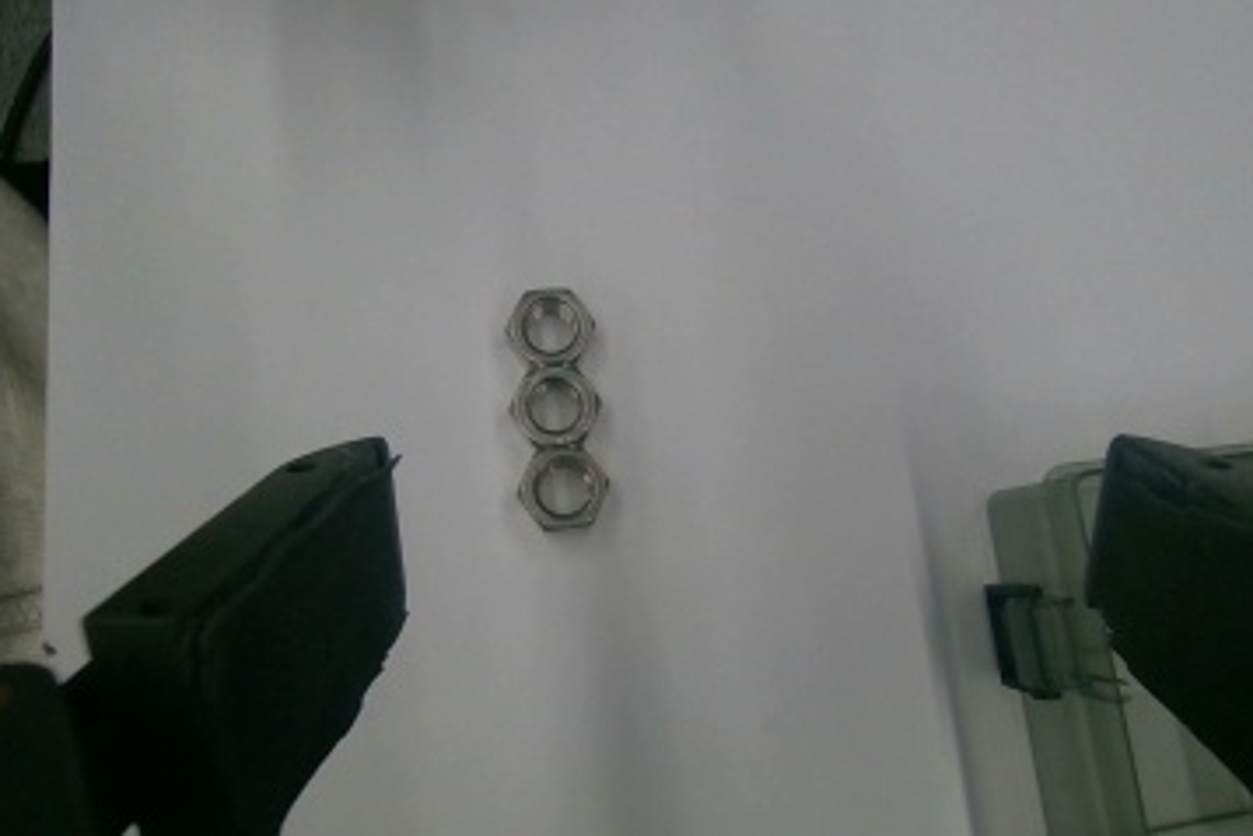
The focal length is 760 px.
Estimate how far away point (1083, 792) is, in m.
0.182
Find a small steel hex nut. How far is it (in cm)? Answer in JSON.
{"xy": [575, 459], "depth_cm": 20.1}
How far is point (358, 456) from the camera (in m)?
0.084
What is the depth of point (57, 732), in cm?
5.1
